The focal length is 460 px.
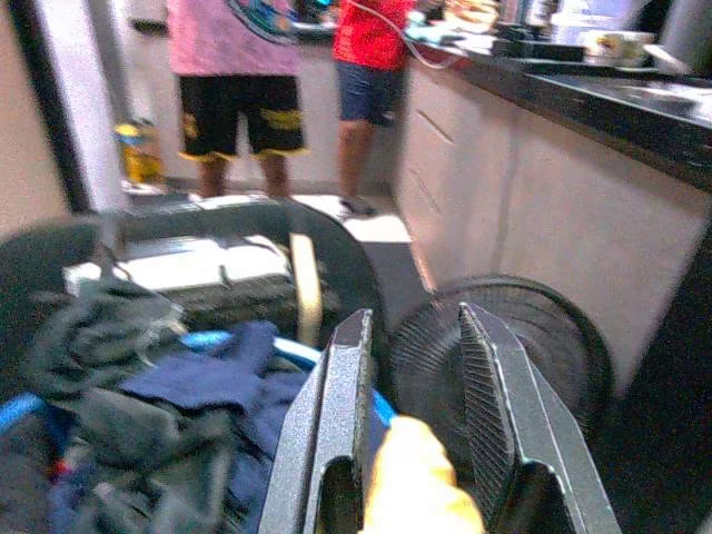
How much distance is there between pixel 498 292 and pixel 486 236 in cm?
49.0

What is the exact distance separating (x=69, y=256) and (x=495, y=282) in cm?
49.2

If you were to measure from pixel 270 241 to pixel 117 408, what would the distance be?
238 mm

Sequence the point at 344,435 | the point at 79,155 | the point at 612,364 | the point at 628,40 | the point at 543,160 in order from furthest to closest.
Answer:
the point at 628,40 > the point at 79,155 > the point at 543,160 > the point at 612,364 > the point at 344,435

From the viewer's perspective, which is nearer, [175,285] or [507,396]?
[507,396]

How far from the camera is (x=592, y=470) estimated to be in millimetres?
65

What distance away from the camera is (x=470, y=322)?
97 millimetres

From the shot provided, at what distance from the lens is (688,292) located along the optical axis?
0.48 metres

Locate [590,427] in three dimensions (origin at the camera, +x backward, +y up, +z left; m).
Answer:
(-0.631, -0.225, -0.321)

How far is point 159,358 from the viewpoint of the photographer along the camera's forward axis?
1.161 feet

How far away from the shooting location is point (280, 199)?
49.5 cm

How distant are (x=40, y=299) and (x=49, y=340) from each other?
6.4 centimetres

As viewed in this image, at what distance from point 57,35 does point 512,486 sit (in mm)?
1160

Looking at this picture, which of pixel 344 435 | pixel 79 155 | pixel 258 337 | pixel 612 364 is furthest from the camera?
pixel 79 155

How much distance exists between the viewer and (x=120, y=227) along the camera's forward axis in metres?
0.43

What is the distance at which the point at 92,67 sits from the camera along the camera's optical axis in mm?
1009

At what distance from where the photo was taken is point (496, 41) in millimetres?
984

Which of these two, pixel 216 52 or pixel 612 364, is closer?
pixel 612 364

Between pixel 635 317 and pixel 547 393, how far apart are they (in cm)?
63.6

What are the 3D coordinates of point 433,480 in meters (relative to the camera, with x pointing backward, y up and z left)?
(-0.264, -0.124, -0.042)

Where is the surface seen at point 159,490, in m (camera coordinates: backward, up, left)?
(-0.232, -0.115, 0.103)

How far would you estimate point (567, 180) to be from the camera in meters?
0.77
